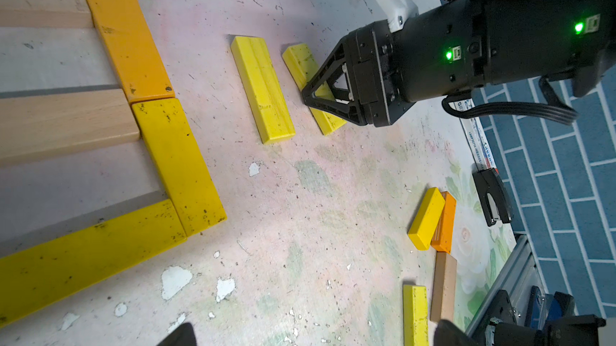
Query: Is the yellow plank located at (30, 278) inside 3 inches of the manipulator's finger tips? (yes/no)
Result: no
